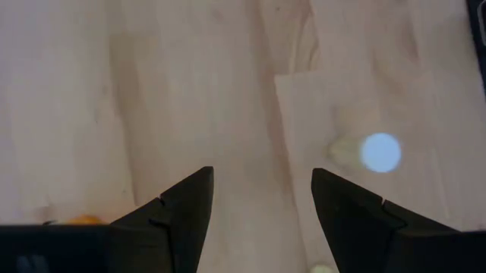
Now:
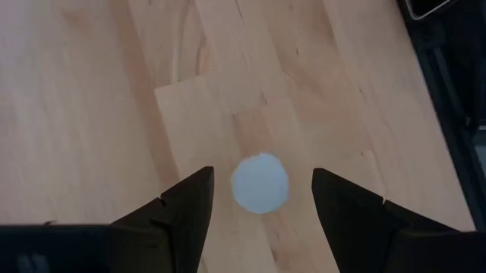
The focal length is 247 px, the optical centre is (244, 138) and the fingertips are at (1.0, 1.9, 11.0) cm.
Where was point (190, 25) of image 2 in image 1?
[307, 30]
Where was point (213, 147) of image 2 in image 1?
[316, 132]
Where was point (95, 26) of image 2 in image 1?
[232, 21]
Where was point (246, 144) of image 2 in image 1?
[341, 133]
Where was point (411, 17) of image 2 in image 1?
[482, 43]
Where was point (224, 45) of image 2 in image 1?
[332, 49]
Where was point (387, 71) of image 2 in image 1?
[457, 85]
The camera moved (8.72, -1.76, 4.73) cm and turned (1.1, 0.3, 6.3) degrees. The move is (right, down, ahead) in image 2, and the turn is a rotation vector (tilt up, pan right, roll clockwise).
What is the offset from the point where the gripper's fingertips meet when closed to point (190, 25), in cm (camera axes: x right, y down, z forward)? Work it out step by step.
Match in image 1: (307, 30)
Lens distortion: small
Without the rotation = (307, 30) rotated by (-1.1, -0.3, -6.3) degrees = (293, 30)
Disparity in x = 293 - 190 = 103 px
Pixels from centre = 293 - 244 = 49 px
Depth = (focal length * move right - pixels from centre * move ahead) / disparity = (247 * 8.72 - 49 * 4.73) / 103 = (2153.84 - 231.77) / 103 = 1922.07 / 103 = 18.7 cm
Right of the camera = (x - centre x) * depth / focal length = (190 - 244) * 18.7 / 247 = -4.1 cm
Down from the camera = (y - centre y) * depth / focal length = (25 - 138) * 18.7 / 247 = -8.6 cm
From the fingertips = (right, down, depth) - fingertips = (-4.1, -8.6, 18.7) - (1.0, 1.9, 11.0) = (-5.1, -10.5, 7.7) cm
If I closed now, would that point be between the fingertips? no
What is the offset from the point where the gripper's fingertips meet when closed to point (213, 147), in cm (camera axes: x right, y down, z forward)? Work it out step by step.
Match in image 1: (316, 132)
Lens distortion: small
Without the rotation = (316, 132) rotated by (-1.1, -0.3, -6.3) degrees = (314, 129)
Disparity in x = 314 - 213 = 101 px
Pixels from centre = 314 - 244 = 70 px
Depth = (focal length * move right - pixels from centre * move ahead) / disparity = (247 * 8.72 - 70 * 4.73) / 101 = (2153.84 - 331.1) / 101 = 1822.74 / 101 = 18.0 cm
Right of the camera = (x - centre x) * depth / focal length = (213 - 244) * 18.0 / 247 = -2.3 cm
Down from the camera = (y - centre y) * depth / focal length = (147 - 138) * 18.0 / 247 = 0.7 cm
From the fingertips = (right, down, depth) - fingertips = (-2.3, 0.7, 18.0) - (1.0, 1.9, 11.0) = (-3.3, -1.2, 7.0) cm
If I closed now, would that point be between the fingertips? no
